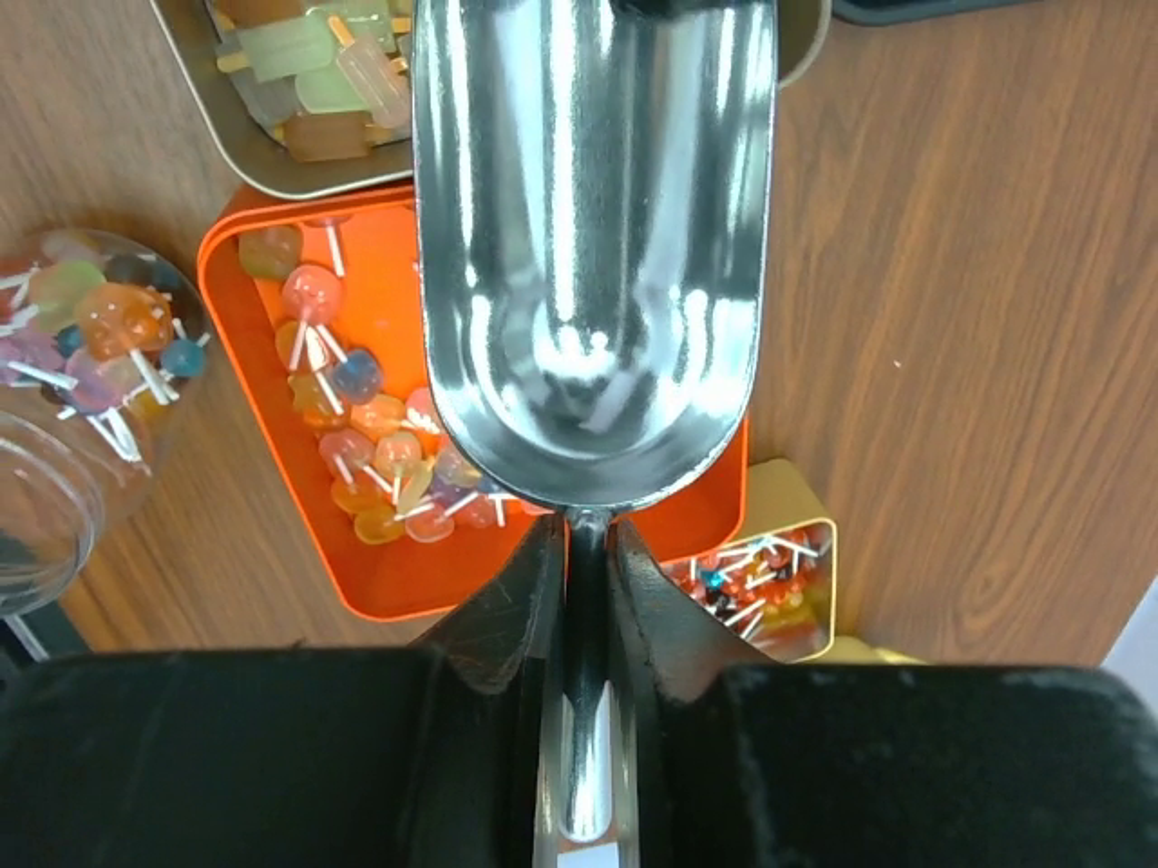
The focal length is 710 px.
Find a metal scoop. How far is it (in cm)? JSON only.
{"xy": [592, 136], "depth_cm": 10.9}
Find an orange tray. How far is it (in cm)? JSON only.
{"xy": [400, 579], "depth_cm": 33.8}
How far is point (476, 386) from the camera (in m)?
0.12
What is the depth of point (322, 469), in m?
0.32
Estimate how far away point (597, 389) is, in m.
0.12
